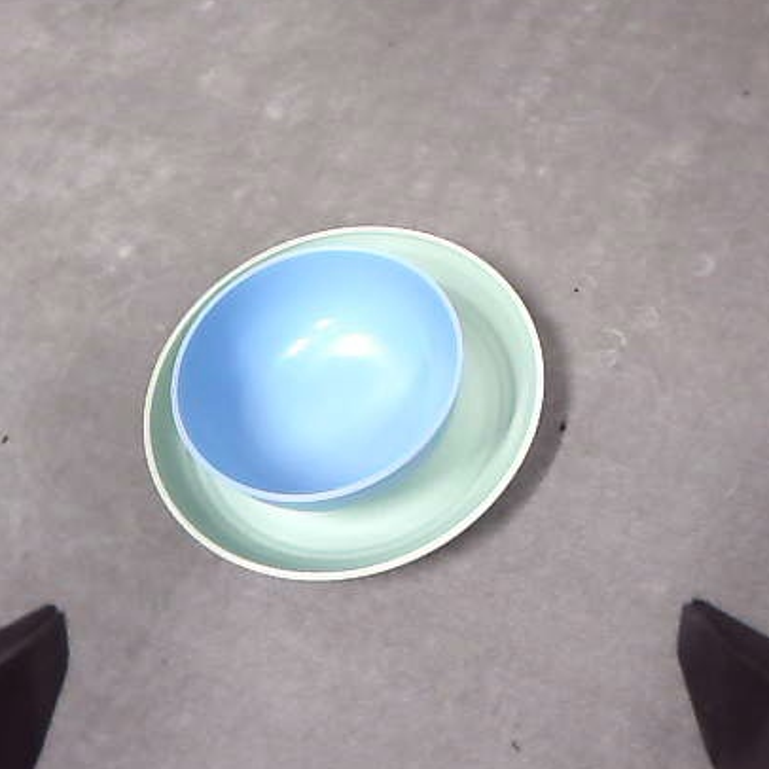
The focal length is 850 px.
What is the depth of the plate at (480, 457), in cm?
42.7
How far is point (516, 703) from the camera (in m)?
0.36
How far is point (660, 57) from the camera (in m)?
0.52
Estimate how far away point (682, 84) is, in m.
0.50
